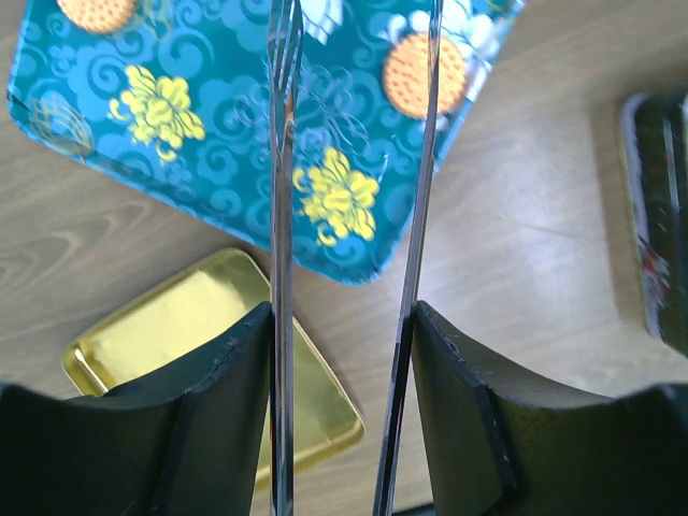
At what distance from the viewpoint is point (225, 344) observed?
0.103 meters

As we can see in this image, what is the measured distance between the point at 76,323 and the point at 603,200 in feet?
1.254

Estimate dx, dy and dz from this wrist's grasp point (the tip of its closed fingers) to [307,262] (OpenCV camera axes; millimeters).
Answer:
(-24, -17, 127)

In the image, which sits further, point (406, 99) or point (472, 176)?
point (472, 176)

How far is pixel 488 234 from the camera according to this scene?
11.03 inches

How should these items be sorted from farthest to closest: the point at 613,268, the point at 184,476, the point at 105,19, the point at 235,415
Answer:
the point at 613,268, the point at 105,19, the point at 235,415, the point at 184,476

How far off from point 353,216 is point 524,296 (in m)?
0.130

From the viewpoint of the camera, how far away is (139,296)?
30.4 centimetres

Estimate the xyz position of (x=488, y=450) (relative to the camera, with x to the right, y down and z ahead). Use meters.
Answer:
(0.024, 0.032, 0.070)

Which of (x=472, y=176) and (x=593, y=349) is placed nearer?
(x=472, y=176)

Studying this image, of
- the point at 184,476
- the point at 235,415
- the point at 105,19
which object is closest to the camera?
the point at 184,476

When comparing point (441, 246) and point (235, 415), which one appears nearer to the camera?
point (235, 415)

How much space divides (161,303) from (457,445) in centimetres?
26.6

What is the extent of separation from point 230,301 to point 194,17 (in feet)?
0.600

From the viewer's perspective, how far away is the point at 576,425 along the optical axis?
45 millimetres

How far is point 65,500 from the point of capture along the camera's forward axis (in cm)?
4.4

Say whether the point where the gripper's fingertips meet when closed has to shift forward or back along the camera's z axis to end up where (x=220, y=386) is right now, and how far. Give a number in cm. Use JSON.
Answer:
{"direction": "back", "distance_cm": 6.5}

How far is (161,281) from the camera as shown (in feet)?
0.986

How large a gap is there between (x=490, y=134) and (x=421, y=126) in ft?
0.146

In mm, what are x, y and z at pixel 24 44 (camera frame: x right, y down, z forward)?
(-195, -131, 252)

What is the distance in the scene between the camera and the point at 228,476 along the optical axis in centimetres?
9.0

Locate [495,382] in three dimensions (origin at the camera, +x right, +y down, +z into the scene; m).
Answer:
(0.028, 0.023, 0.079)

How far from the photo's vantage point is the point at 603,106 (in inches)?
10.12

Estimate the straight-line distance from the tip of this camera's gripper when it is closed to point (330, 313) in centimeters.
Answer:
15.2

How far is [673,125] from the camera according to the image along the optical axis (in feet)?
0.700

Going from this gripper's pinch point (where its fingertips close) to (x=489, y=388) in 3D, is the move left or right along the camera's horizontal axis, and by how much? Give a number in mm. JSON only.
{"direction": "right", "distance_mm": 27}

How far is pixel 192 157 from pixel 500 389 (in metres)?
0.254
